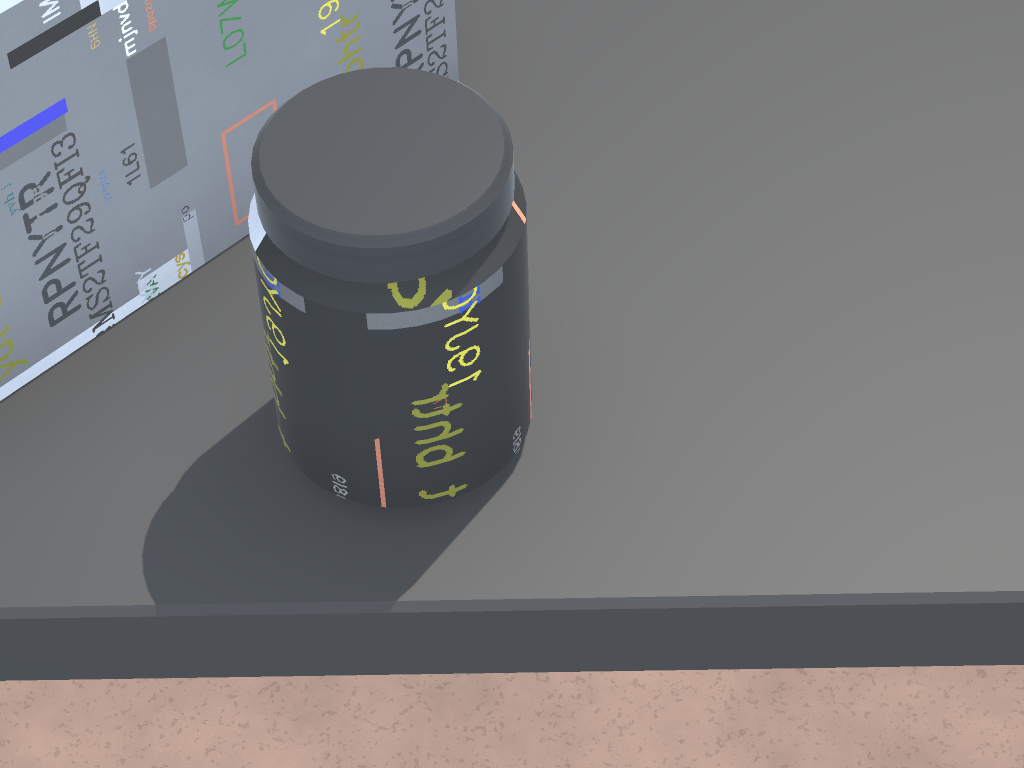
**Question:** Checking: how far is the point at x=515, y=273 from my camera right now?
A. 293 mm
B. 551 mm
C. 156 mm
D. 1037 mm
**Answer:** B

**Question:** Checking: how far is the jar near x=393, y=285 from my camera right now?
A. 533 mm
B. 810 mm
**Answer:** A

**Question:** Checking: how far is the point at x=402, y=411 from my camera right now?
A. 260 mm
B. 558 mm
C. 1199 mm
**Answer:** B

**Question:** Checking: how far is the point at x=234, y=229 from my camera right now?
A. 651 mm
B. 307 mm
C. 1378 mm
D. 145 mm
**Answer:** A

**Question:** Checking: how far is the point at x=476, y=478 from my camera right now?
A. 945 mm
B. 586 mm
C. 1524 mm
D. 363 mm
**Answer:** B

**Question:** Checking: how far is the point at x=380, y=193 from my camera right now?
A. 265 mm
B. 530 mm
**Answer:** B

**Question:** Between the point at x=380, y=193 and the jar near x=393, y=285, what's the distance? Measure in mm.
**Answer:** 21 mm

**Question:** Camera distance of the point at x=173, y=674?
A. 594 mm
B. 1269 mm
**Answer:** A

